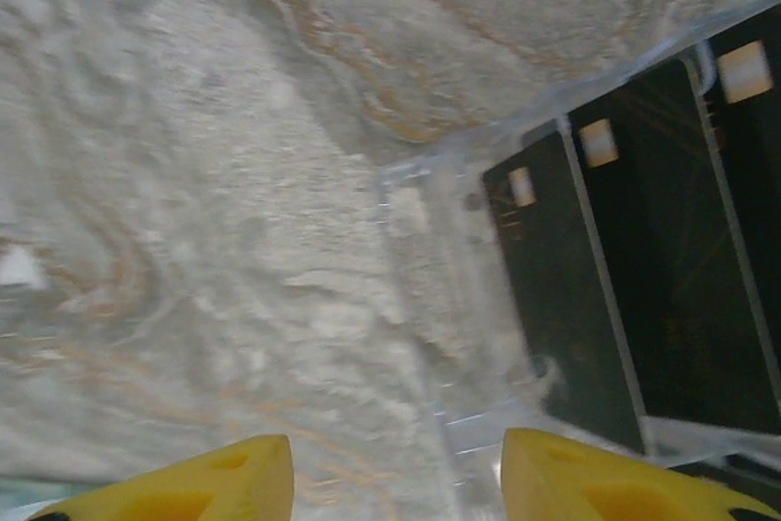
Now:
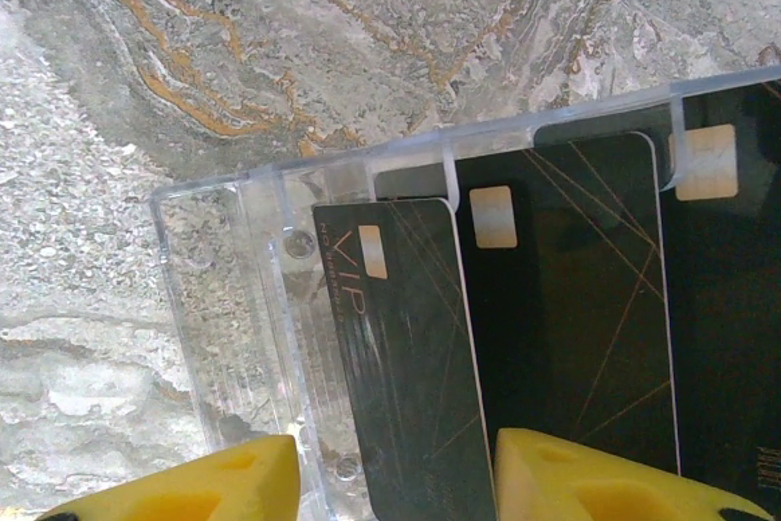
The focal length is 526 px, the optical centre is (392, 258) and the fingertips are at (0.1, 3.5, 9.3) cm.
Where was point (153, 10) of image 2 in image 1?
[369, 65]
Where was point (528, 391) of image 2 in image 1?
[641, 257]
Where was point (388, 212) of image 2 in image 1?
[529, 154]
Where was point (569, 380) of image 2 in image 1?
[664, 243]
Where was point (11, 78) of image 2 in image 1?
[290, 121]
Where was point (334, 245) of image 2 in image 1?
[495, 195]
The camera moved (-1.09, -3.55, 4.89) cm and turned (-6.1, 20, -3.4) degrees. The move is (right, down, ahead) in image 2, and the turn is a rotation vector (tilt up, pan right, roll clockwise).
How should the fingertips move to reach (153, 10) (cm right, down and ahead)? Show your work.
Same point in image 1: (369, 65)
Lens distortion: small
With the camera's turn undone = (369, 65) rotated by (6.1, -20, 3.4) degrees = (183, -28)
Shift in y = -28 − 10 = -38 px
Pixels from centre = -28 − 258 = -286 px
Depth = (focal length × move down − pixels from centre × move ahead) / shift = (526 × (-3.55) − (-286) × 4.89) / (-38) = (-1867.3 − (-1398.54)) / (-38) = -468.76 / (-38) = 12.3 cm
Right of the camera = (x − centre x) × depth / focal length = (153 − 392) × 12.3 / 526 = -5.6 cm
Down from the camera = (y − centre y) × depth / focal length = (10 − 258) × 12.3 / 526 = -5.8 cm
Offset = (right, down, depth) − fingertips = (-5.6, -5.8, 12.3) − (0.1, 3.5, 9.3) = (-5.7, -9.3, 3.0) cm
If I closed now, would that point be between the fingertips? no
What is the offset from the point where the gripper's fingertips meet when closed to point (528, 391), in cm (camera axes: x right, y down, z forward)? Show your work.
Same point in image 1: (641, 257)
Lens distortion: small
With the camera's turn undone = (641, 257) rotated by (6.1, -20, 3.4) degrees = (443, 211)
Shift in y = 211 − 391 = -180 px
Pixels from centre = 211 − 258 = -47 px
Depth = (focal length × move down − pixels from centre × move ahead) / shift = (526 × (-3.55) − (-47) × 4.89) / (-180) = (-1867.3 − (-229.83)) / (-180) = -1637.47 / (-180) = 9.1 cm
Right of the camera = (x − centre x) × depth / focal length = (528 − 392) × 9.1 / 526 = 2.4 cm
Down from the camera = (y − centre y) × depth / focal length = (391 − 258) × 9.1 / 526 = 2.3 cm
Offset = (right, down, depth) − fingertips = (2.4, 2.3, 9.1) − (0.1, 3.5, 9.3) = (2.3, -1.2, -0.2) cm
If I closed now, would that point be between the fingertips? maybe
